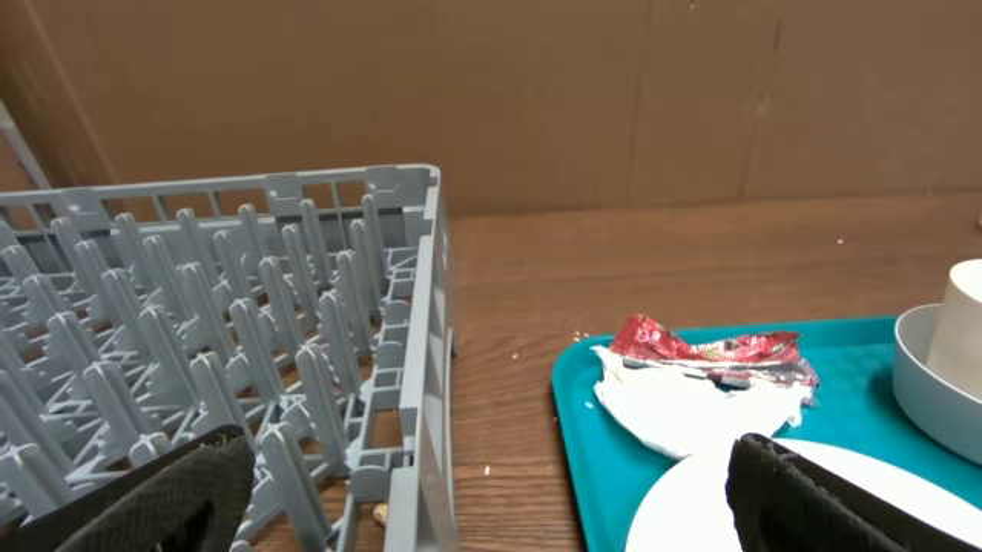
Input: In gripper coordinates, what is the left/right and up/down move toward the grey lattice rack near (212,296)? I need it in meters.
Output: Left 0.192 m and down 0.089 m
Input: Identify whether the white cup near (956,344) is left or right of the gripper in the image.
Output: Right
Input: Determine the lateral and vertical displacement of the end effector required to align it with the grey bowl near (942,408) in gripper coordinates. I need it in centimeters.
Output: Right 24.9 cm and down 11.3 cm
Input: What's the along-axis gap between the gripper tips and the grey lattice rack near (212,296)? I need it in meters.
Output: 0.228 m
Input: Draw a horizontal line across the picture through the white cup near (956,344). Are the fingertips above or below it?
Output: Below
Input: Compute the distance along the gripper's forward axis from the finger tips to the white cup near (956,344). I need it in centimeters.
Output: 15.9 cm
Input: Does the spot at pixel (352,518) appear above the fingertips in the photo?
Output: No
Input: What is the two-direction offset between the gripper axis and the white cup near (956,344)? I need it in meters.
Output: Right 0.257 m and down 0.081 m
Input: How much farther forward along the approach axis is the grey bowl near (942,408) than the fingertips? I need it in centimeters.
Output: 14.3 cm
